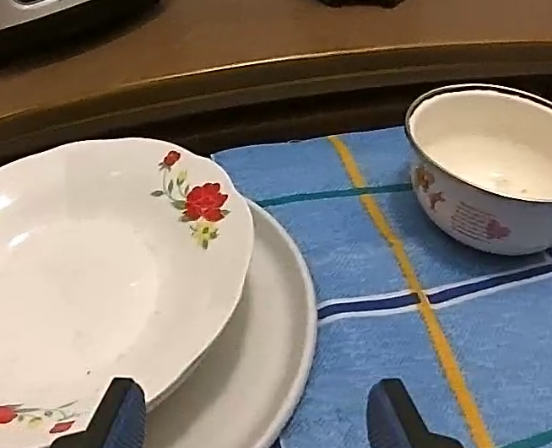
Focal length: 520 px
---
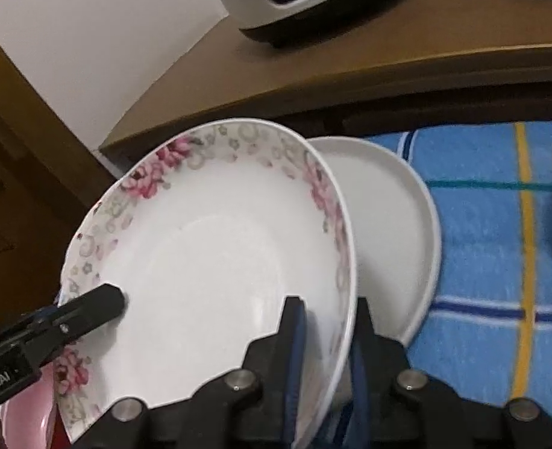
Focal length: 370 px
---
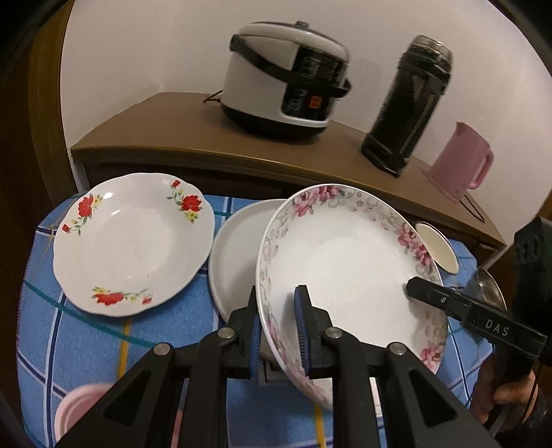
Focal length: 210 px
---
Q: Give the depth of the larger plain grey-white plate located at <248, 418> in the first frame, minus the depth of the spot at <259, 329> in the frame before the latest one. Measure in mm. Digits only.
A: 40
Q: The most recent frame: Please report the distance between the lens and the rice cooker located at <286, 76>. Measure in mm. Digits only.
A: 231
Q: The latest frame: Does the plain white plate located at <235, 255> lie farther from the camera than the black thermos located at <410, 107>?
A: No.
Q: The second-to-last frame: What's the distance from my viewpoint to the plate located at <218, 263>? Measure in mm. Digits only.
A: 170
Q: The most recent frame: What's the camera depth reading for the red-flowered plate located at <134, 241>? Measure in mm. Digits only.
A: 180
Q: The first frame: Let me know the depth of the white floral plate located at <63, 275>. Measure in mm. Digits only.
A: 234
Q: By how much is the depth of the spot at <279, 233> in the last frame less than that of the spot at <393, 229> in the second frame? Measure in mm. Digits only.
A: 63
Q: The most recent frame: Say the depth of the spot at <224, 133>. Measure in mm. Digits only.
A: 302
